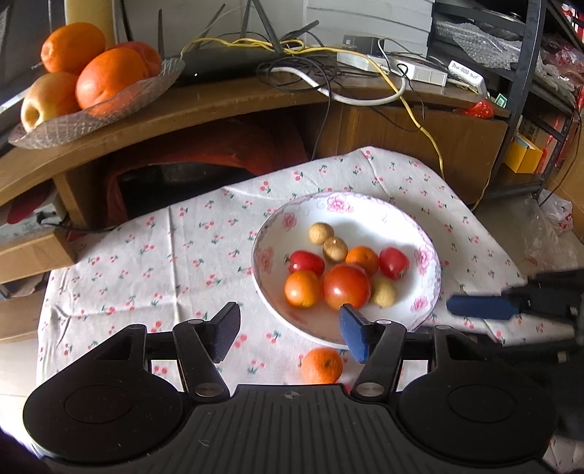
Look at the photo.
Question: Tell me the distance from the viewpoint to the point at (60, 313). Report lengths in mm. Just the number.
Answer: 224

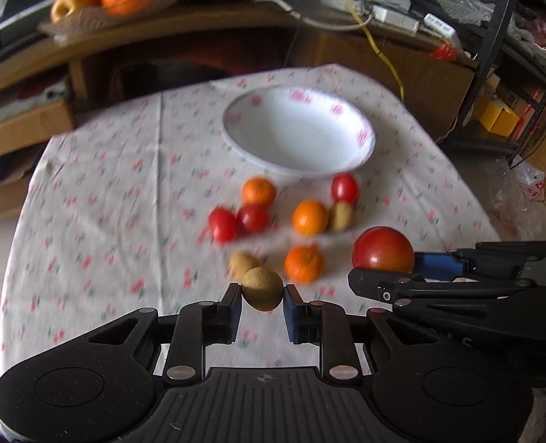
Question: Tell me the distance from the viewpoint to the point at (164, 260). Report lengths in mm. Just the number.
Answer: 228

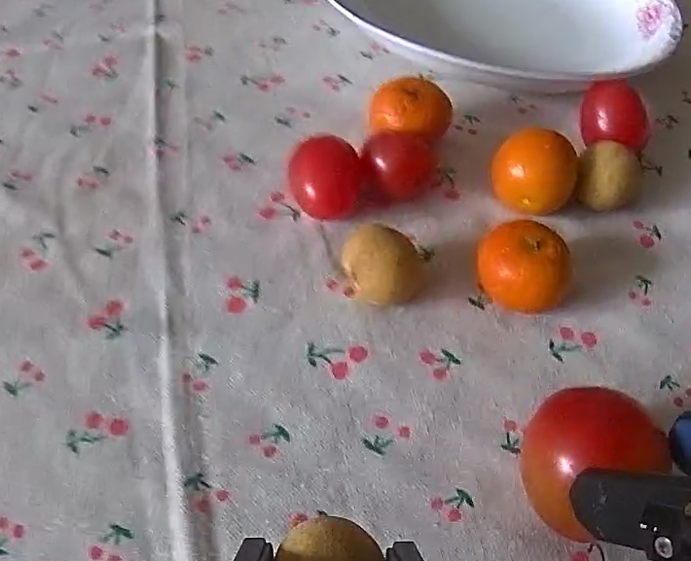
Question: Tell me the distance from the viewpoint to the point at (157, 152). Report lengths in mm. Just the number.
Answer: 293

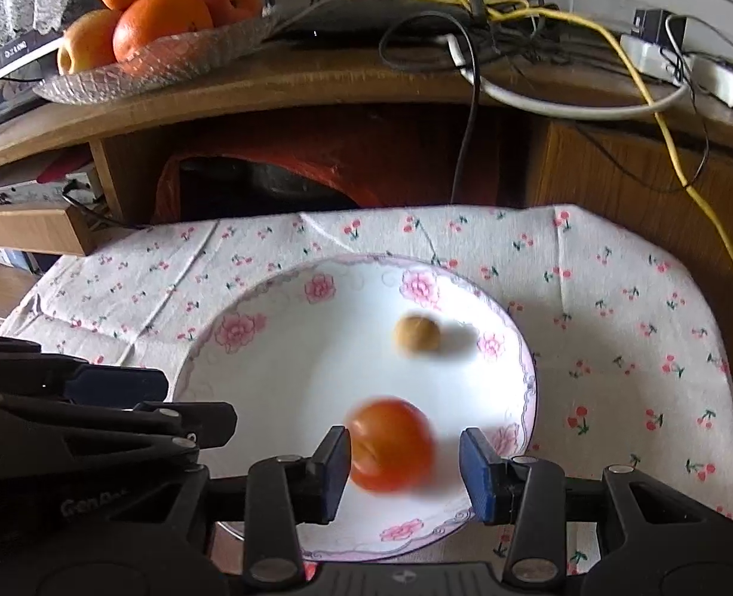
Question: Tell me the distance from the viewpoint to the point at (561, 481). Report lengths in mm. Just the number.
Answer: 80

